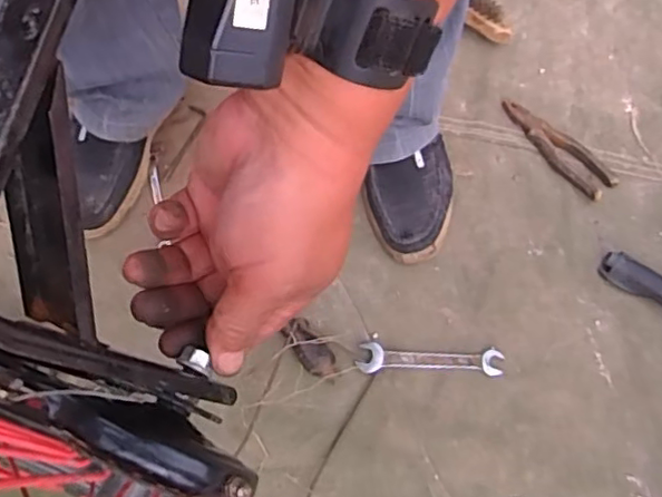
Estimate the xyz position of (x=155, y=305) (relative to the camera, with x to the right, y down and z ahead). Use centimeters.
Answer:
(-8.0, 2.6, 30.2)

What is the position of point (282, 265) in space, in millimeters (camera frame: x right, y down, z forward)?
(-20, 7, 273)

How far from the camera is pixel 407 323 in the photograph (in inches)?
29.13

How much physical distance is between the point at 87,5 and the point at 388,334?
1.536 feet

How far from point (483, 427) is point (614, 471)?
13.3cm

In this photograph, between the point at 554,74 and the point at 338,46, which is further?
the point at 554,74

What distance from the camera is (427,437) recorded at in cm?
68.3

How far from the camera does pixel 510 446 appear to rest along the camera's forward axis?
677 millimetres

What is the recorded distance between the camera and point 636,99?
0.836 meters

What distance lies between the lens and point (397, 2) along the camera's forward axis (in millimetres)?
238

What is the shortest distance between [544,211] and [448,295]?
0.156 m

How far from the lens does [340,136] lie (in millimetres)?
265

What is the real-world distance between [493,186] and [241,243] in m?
0.572

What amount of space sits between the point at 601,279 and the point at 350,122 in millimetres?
561

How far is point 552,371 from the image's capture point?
70.3cm

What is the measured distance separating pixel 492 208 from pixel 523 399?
0.731ft

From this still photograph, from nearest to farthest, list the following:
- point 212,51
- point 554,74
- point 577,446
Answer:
point 212,51, point 577,446, point 554,74

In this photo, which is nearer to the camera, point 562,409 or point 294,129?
point 294,129

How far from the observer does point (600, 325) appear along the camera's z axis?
2.367 ft

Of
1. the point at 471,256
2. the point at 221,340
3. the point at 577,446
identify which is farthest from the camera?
the point at 471,256

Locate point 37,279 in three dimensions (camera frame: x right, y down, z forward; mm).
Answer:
(-105, 11, 235)

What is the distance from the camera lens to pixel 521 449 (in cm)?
67.4

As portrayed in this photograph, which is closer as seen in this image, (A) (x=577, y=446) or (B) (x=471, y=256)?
(A) (x=577, y=446)
